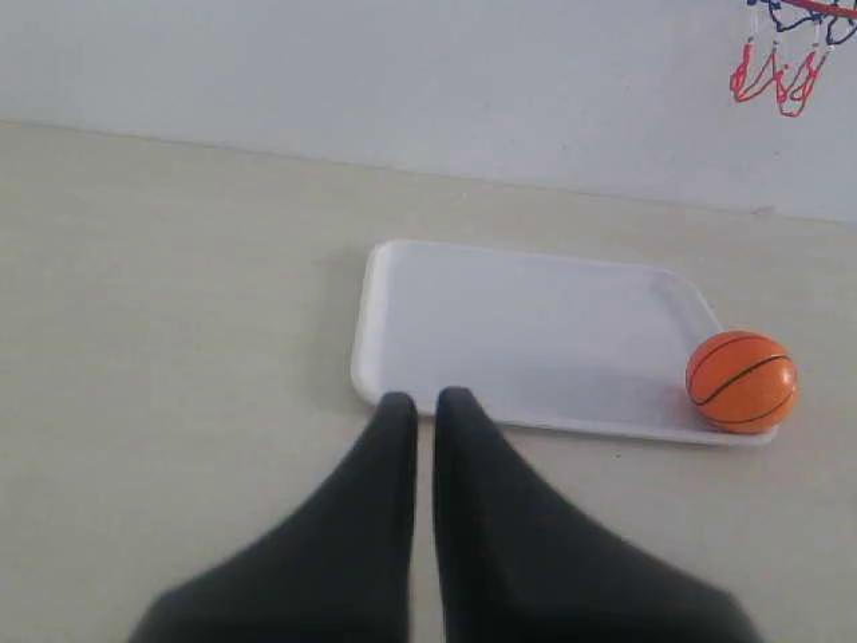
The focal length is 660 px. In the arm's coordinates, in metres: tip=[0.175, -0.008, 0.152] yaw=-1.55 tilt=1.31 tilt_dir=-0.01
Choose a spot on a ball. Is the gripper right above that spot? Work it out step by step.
Ball: pixel (742, 382)
Where the gripper would land: below the picture
Error right in the picture: about 0.194 m
Error up in the picture: about 0.194 m
Picture right, in the arm's axes = (cos(yaw), sin(yaw)) = (cos(-1.55), sin(-1.55)) = (0.021, -1.000)
Picture up, in the arm's axes = (-sin(yaw), cos(yaw)) = (1.000, 0.021)
Move = error right * picture right + error up * picture up = 0.194 * (0.021, -1.000) + 0.194 * (1.000, 0.021) = (0.198, -0.190) m
New position = tip + move = (0.175, -0.008) + (0.198, -0.190) = (0.373, -0.198) m
Length of the move = sqrt(0.198^2 + (-0.190)^2) = 0.274 m
Lined up (within 0.02 m)? 0.274 >= 0.02, so no
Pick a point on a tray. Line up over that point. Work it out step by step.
Tray: pixel (522, 335)
Where the gripper would land: below the picture
Error right in the picture: about 0.092 m
Error up in the picture: about 0.279 m
Picture right, in the arm's axes = (cos(yaw), sin(yaw)) = (cos(-1.55), sin(-1.55)) = (0.021, -1.000)
Picture up, in the arm's axes = (-sin(yaw), cos(yaw)) = (1.000, 0.021)
Move = error right * picture right + error up * picture up = 0.092 * (0.021, -1.000) + 0.279 * (1.000, 0.021) = (0.281, -0.086) m
New position = tip + move = (0.175, -0.008) + (0.281, -0.086) = (0.456, -0.094) m
Length of the move = sqrt(0.281^2 + (-0.086)^2) = 0.294 m
Lined up before the move (within 0.02 m)? 0.294 >= 0.02, so no
